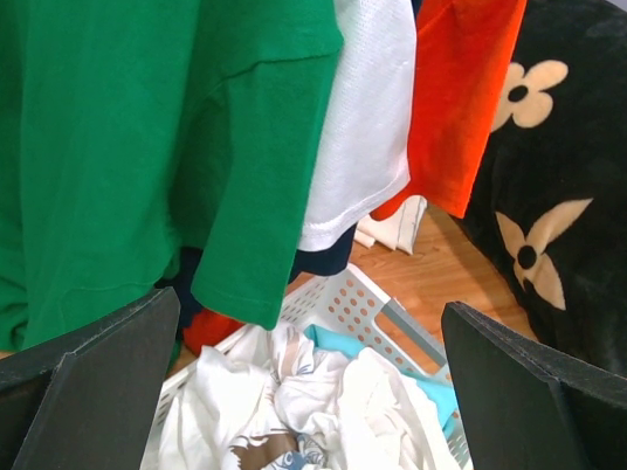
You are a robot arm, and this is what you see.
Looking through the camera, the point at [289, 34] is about 19.0cm away.
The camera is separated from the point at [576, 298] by 53.0cm.
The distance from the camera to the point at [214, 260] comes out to 26.9cm.
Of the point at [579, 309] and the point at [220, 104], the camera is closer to the point at [220, 104].
